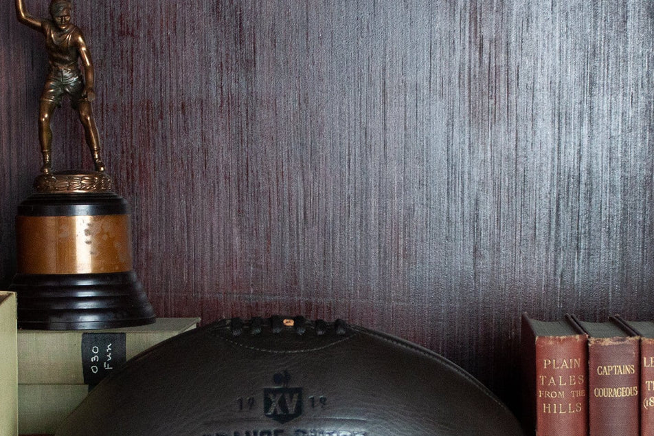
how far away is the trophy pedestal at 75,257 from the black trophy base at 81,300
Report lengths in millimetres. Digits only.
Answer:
31
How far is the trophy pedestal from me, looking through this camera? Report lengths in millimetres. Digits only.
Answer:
1033
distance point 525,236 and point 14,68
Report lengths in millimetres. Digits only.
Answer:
390
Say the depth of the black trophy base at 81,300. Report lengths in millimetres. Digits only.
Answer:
1026
